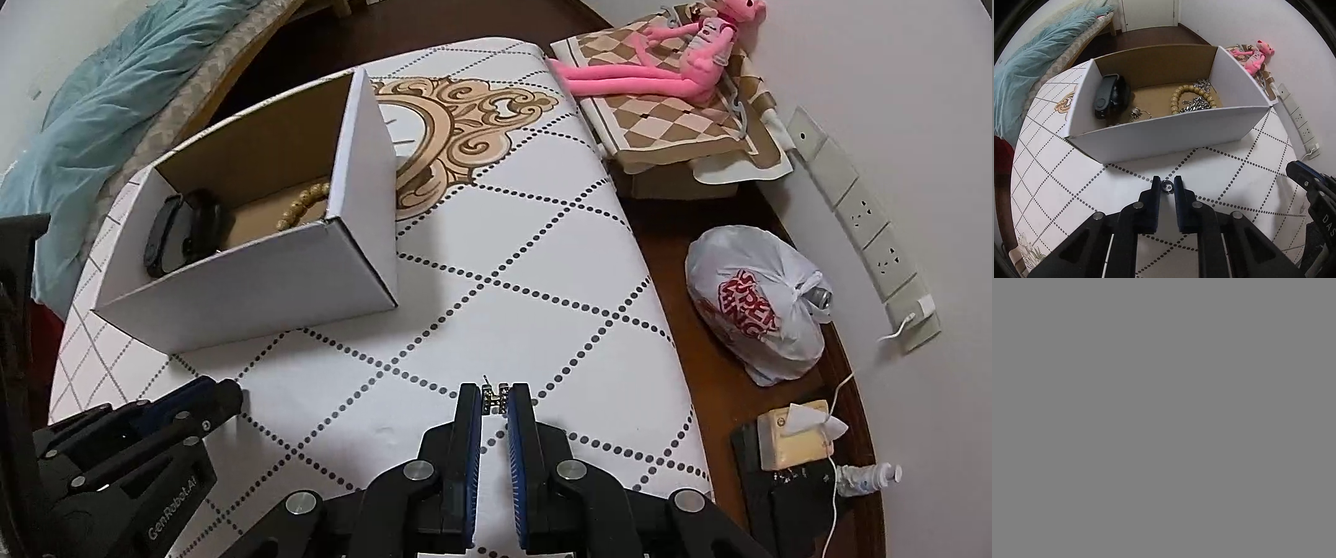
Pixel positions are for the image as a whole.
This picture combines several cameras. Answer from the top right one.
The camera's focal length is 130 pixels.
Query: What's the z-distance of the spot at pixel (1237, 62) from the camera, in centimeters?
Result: Looking through the camera, the spot at pixel (1237, 62) is about 11.8 cm away.
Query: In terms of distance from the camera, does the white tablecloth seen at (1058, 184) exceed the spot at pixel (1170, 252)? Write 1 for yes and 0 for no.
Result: 1
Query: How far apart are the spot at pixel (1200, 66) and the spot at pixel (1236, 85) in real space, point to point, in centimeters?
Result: distance from the spot at pixel (1200, 66) to the spot at pixel (1236, 85) is roughly 6.8 cm
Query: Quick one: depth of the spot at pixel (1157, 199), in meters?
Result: The spot at pixel (1157, 199) is at a depth of 0.089 m.
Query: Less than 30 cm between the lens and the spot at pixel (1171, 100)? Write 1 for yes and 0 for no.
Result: 1
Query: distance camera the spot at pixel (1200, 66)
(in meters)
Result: From the lens, the spot at pixel (1200, 66) is about 0.168 m away.
